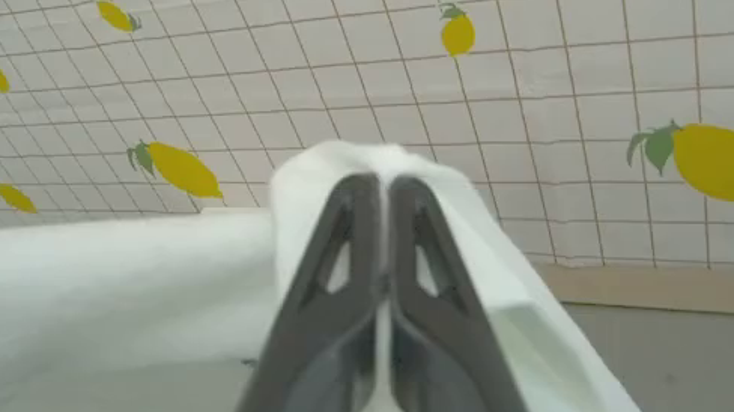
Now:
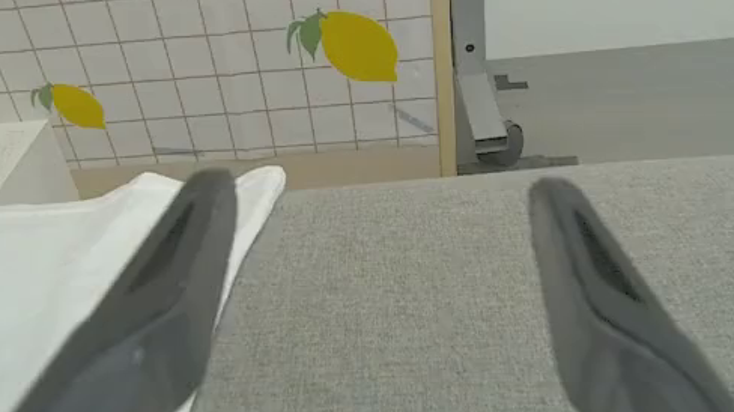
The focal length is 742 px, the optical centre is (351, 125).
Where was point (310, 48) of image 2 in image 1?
[657, 162]
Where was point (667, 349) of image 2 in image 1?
on the gripper
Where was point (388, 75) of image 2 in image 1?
out of view
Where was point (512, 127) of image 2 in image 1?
out of view
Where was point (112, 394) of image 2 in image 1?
on the gripper
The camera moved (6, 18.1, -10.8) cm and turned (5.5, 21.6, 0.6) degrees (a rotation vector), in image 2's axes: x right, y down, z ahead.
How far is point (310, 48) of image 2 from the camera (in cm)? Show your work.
In image 1: (657, 162)
Lens distortion: small
Corrected for the turn = (657, 162) rotated by (-5.5, -21.6, -0.6) degrees = (363, 228)
Disparity in y = 228 − 48 = 180 px
Pixels from centre = 228 − 125 = 103 px
Depth = (focal length × move down − pixels from centre × move ahead) / disparity = (742 × 18.1 − 103 × (-10.8)) / 180 = (13430.2 − (-1112.4)) / 180 = 14542.6 / 180 = 80.8 cm
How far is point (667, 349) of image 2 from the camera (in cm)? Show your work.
In image 1: it moves with the camera, so can't triangulate
Depth by eye ≈ 7.5 cm
